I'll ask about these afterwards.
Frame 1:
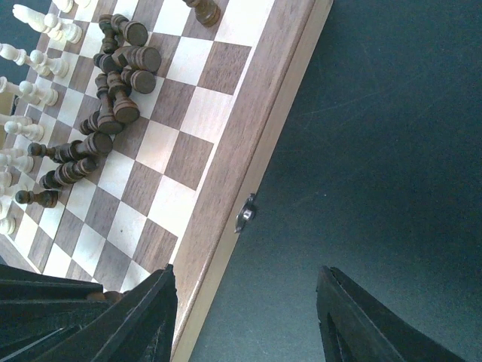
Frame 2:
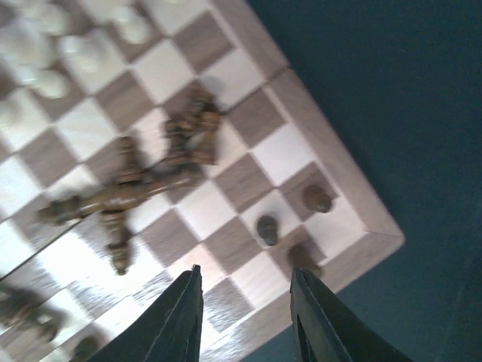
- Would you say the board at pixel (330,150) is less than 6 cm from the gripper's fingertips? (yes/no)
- no
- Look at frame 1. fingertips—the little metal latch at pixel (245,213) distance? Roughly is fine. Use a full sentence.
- The distance from the fingertips to the little metal latch at pixel (245,213) is 9 cm.
